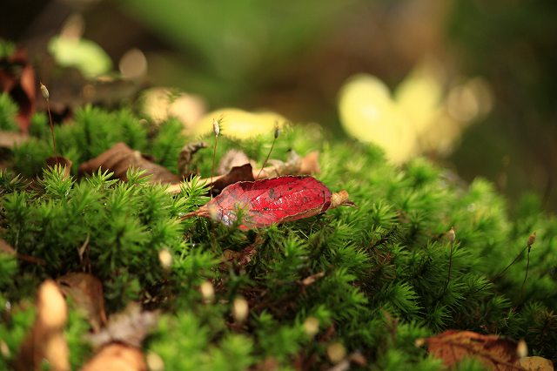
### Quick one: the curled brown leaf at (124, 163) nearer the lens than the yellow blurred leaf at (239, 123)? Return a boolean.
true

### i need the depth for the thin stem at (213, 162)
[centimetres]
Depth: 24.7 centimetres.

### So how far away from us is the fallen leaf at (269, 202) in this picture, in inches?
That's 9.3 inches.

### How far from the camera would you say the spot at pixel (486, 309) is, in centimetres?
Roughly 24.1 centimetres from the viewpoint.

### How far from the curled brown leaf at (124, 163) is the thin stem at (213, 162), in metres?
Roughly 0.032 metres in a straight line.

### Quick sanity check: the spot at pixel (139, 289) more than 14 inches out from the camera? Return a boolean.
false

